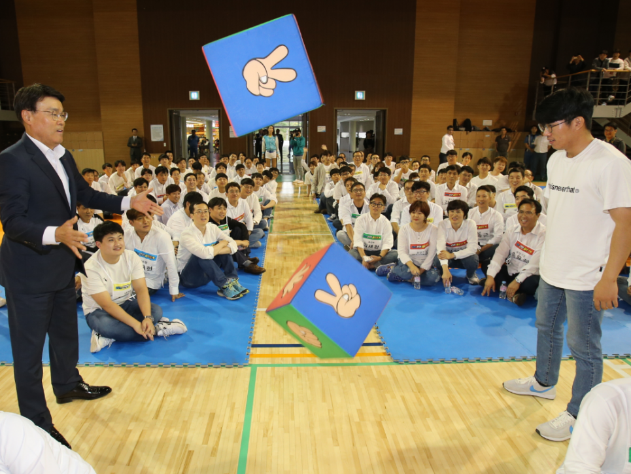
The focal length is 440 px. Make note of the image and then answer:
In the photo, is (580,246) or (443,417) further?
(443,417)

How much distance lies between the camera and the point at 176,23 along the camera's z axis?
1489 centimetres

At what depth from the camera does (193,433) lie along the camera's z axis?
2672 millimetres

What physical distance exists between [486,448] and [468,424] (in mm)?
218

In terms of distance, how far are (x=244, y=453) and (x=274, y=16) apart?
1550 centimetres

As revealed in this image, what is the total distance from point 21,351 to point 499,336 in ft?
12.0

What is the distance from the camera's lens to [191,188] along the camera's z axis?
748 centimetres

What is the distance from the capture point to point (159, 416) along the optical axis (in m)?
2.83

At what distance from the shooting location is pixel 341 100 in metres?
15.6

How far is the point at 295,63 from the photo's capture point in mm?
3237

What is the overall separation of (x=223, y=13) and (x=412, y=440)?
1552cm

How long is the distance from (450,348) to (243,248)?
3214 millimetres

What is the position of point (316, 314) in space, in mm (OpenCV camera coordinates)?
(3, 372, 2133)

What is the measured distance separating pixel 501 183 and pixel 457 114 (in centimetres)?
933

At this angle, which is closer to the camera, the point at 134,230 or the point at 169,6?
the point at 134,230

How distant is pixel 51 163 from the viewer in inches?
93.5

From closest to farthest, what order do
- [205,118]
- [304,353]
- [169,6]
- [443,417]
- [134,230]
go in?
[443,417], [304,353], [134,230], [169,6], [205,118]

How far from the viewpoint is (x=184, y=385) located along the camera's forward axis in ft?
10.5

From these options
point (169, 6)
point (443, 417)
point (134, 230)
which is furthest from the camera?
point (169, 6)

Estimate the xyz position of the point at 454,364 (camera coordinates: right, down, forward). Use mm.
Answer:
(1104, 1014, 3529)

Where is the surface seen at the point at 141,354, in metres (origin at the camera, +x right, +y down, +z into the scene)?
(-1.44, 0.97, 3.65)

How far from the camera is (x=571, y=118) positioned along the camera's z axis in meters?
2.33

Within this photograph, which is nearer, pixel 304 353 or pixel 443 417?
pixel 443 417
